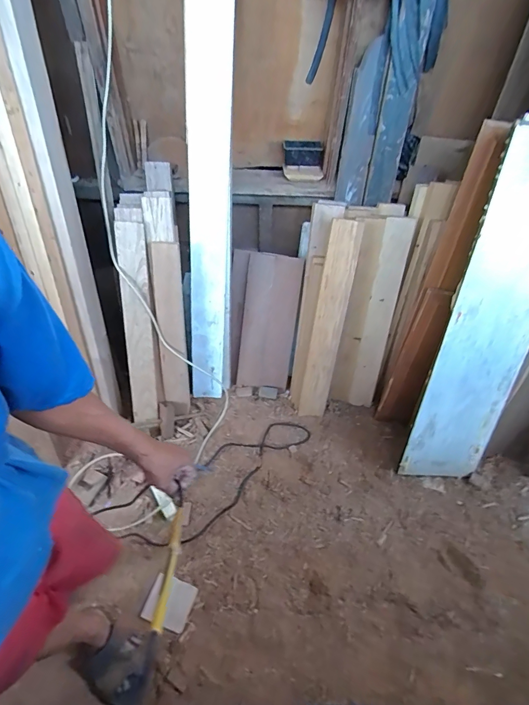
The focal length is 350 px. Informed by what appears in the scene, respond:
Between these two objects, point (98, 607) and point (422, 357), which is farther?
point (422, 357)

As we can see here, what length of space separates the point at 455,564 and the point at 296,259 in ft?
3.959

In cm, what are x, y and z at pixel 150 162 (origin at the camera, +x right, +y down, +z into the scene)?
(-39.0, -64.8, 122.1)

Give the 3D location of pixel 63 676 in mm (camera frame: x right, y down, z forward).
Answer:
(-541, 870, 931)

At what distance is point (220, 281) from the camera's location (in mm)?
1295

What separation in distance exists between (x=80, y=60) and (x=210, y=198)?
492mm

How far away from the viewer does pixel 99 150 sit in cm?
112.9

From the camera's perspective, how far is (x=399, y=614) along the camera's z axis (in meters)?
1.058

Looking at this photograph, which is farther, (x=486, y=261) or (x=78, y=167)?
(x=78, y=167)

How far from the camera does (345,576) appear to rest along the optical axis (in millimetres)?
1110

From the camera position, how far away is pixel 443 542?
1203 mm

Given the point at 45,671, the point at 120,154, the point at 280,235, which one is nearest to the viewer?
the point at 45,671

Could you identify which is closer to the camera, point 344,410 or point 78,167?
point 78,167

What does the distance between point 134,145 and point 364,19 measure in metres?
0.804

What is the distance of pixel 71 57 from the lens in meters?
1.003

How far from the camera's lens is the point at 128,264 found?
1172 millimetres

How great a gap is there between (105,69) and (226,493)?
137.4 centimetres

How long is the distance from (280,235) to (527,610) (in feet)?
5.105

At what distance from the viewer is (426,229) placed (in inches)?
47.80

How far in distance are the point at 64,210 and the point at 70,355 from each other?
0.821 m

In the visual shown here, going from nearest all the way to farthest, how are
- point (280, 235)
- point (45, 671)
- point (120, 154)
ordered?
point (45, 671), point (120, 154), point (280, 235)

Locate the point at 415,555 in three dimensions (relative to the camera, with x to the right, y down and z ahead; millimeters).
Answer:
(510, 682, 1173)

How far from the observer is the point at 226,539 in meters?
1.166
